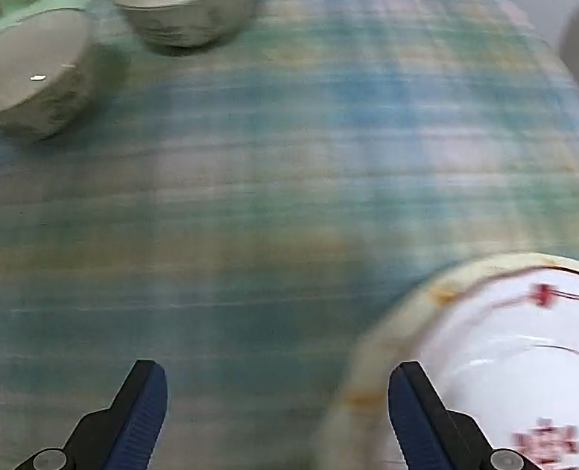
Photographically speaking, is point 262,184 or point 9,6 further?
point 9,6

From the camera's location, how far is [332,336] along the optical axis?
0.233 metres

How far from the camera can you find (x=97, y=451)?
0.075 meters

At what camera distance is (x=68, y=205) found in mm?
282

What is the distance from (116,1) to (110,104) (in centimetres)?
8.6

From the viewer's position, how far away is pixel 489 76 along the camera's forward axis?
341mm

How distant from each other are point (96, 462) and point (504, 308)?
176 mm

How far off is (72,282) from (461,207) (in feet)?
0.796

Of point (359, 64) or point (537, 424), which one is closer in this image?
point (537, 424)

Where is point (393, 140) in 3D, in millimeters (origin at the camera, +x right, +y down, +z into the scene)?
(71, -64, 303)

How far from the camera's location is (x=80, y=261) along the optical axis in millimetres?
260

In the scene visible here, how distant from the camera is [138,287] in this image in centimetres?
25.1

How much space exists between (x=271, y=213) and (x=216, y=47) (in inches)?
7.06

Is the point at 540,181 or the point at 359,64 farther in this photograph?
the point at 359,64

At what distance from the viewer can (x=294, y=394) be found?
0.218 meters

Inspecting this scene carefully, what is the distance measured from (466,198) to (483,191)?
1.5cm

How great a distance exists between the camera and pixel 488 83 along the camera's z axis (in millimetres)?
337

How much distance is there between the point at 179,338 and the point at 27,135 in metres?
0.183

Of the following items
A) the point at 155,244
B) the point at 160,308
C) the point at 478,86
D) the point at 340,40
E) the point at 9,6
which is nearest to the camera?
the point at 160,308

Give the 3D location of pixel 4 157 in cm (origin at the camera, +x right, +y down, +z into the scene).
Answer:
(-22.5, -6.4, 31.1)

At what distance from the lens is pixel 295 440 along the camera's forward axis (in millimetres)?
206

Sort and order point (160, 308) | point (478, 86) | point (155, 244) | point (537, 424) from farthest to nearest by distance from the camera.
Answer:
point (478, 86) → point (155, 244) → point (160, 308) → point (537, 424)

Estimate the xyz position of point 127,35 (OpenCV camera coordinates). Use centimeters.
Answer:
(-15.0, -18.9, 38.4)
